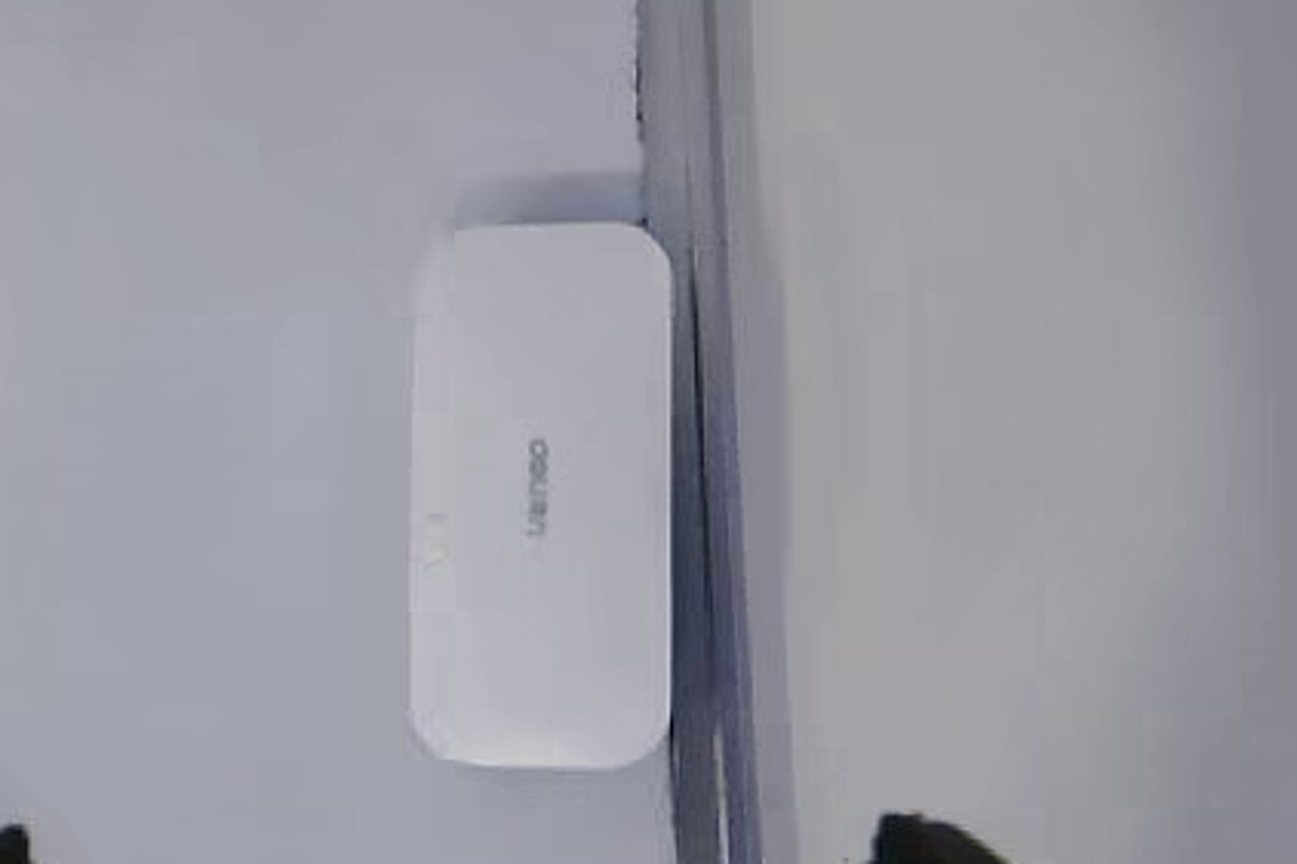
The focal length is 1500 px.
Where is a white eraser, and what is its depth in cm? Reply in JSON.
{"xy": [539, 576], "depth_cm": 35.1}
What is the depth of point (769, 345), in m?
0.383
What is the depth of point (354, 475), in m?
0.390
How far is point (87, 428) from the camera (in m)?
0.402
